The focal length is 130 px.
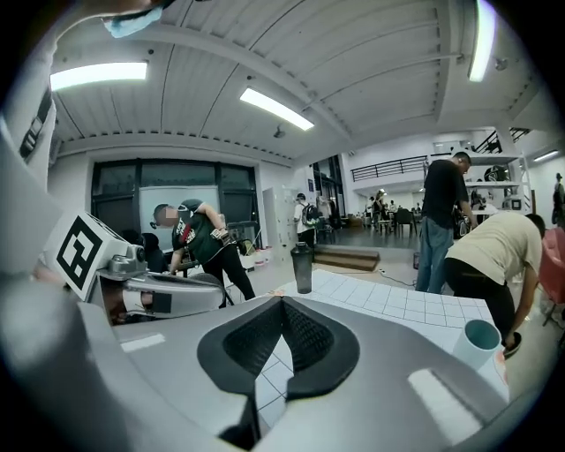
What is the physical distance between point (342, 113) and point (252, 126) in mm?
1626

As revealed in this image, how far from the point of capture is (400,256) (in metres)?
2.277

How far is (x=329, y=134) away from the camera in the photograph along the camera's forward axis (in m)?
2.463

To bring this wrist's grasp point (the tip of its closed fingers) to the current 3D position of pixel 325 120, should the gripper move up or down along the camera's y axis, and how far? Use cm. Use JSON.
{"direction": "up", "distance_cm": 205.3}

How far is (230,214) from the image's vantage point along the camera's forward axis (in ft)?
9.679

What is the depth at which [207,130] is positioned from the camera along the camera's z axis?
188.0cm

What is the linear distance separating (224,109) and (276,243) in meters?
2.659

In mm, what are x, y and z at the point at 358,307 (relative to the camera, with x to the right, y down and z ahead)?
(260, 269, 382)

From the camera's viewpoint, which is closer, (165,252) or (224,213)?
(165,252)

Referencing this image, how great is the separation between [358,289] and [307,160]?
11.932 ft

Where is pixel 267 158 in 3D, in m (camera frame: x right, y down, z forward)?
(-0.378, -1.786, 3.134)

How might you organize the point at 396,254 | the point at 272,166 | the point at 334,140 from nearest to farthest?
1. the point at 396,254
2. the point at 334,140
3. the point at 272,166

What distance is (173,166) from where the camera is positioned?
2.109 meters

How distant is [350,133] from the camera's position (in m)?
2.313

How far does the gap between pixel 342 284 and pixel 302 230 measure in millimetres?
2350

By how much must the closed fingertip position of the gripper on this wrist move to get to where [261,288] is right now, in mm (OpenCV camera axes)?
(-349, 945, 2020)

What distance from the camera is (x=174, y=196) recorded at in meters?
2.142

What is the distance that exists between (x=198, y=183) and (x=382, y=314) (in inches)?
128.38

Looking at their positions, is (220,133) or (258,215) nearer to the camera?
(220,133)

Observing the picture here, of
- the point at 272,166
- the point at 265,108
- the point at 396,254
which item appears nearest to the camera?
the point at 265,108

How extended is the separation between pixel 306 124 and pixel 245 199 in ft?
6.986

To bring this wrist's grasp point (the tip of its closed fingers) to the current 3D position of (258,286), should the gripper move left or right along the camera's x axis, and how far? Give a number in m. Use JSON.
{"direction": "left", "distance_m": 0.423}

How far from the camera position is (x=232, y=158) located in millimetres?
2630

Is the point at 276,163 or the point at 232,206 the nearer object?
the point at 232,206

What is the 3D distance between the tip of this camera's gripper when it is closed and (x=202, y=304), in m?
0.082

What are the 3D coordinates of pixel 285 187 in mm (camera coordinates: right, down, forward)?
(63, -972, 3048)

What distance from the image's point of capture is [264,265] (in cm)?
303.9
